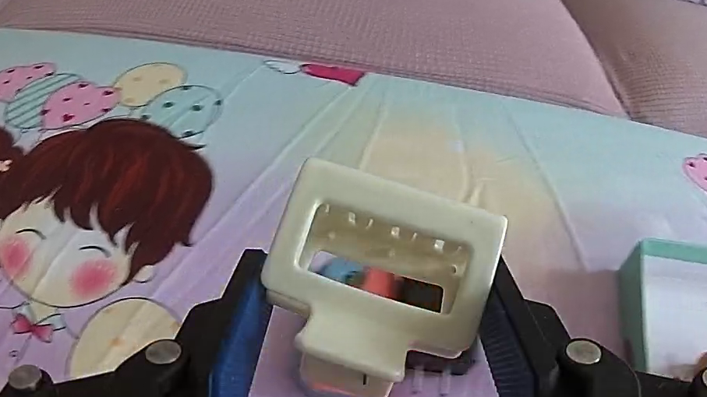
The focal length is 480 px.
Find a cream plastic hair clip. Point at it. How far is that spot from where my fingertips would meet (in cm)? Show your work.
Where the fingertips would meet: pixel (366, 265), depth ≈ 13.1 cm
Cream plastic hair clip: pixel (354, 344), depth ≈ 9.5 cm
Ahead = object depth - fingertip depth = 9.5 - 13.1 = -3.6 cm
Right of the fingertips ≈ -0.2 cm
Down from the fingertips ≈ 0.8 cm
Straight-line distance = sqrt(ahead^2 + right^2 + down^2) = sqrt((-3.6)^2 + (-0.2)^2 + 0.8^2) = 3.7 cm
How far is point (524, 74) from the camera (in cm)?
43.7
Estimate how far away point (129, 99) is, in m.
0.320
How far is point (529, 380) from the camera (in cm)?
7.1
